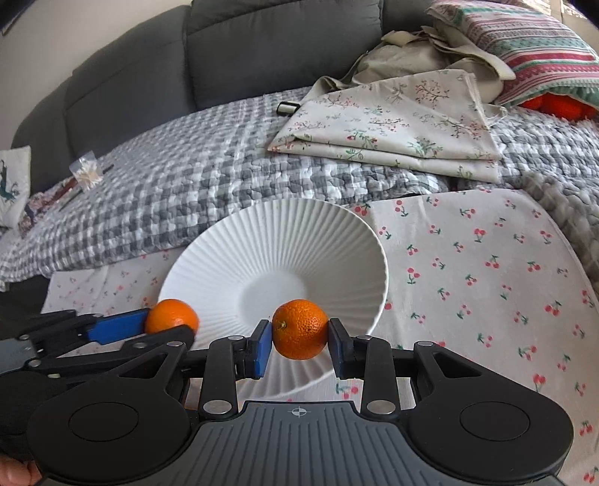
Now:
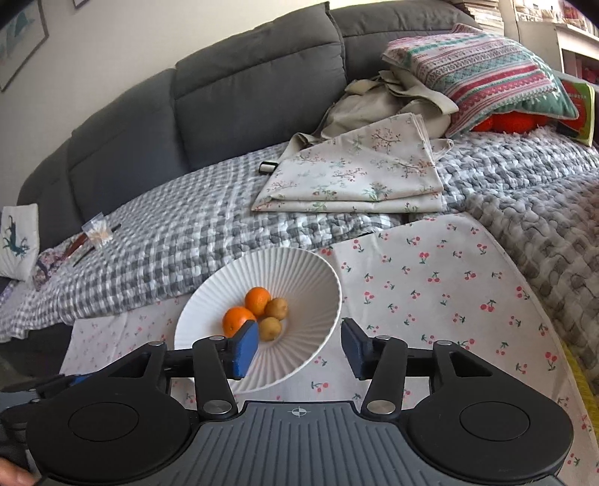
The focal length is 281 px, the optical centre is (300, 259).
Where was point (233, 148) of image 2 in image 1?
[248, 89]
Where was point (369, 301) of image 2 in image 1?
[414, 281]
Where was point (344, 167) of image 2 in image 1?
[382, 115]
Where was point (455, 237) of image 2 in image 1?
[515, 217]
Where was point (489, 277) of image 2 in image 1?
[555, 273]
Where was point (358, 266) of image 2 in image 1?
[401, 233]
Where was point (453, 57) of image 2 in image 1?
[510, 25]
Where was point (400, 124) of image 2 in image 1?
[450, 79]
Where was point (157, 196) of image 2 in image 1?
[157, 135]
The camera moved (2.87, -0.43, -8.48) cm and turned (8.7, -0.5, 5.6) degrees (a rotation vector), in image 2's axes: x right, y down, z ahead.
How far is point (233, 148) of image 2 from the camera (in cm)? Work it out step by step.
Match in image 1: (248, 89)
Lens distortion: too large to triangulate
Depth by eye: about 80.5 cm
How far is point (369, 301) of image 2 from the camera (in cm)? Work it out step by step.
Match in image 1: (414, 281)
Lens distortion: too large to triangulate
Depth by eye: about 32.4 cm
